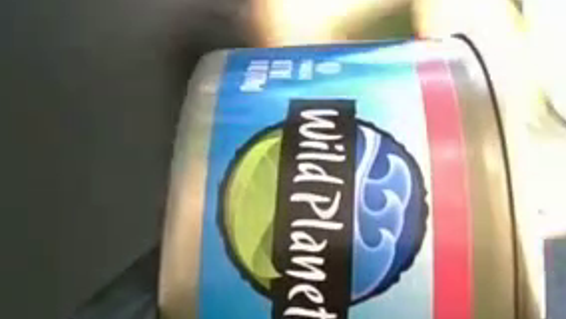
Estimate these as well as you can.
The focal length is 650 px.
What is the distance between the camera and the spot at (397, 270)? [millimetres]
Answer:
Around 75 mm
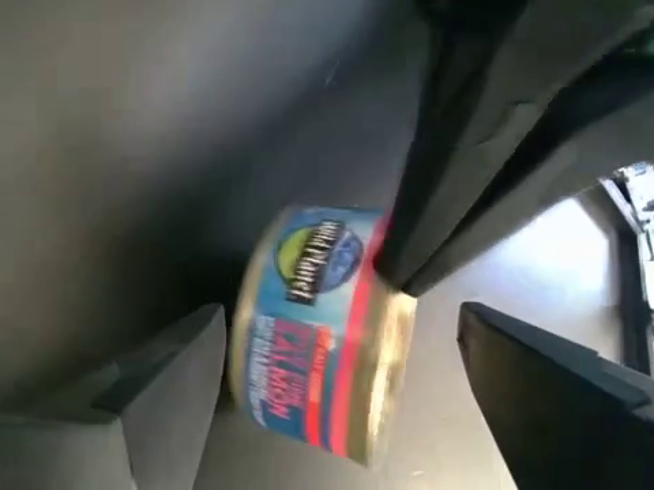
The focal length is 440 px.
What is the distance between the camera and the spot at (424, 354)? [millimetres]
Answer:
Around 259 mm
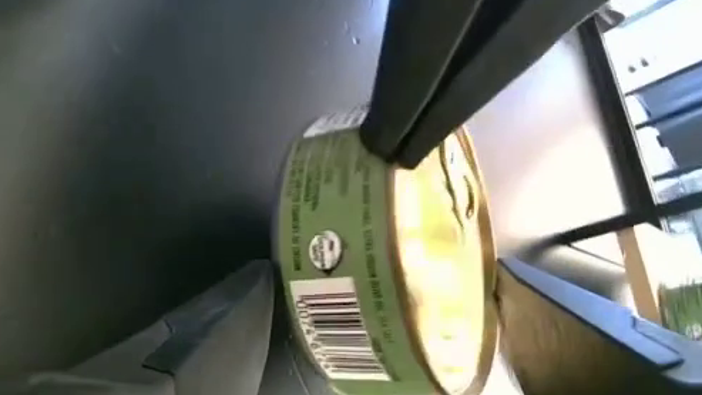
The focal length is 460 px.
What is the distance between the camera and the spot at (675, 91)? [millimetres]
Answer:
Around 3081 mm
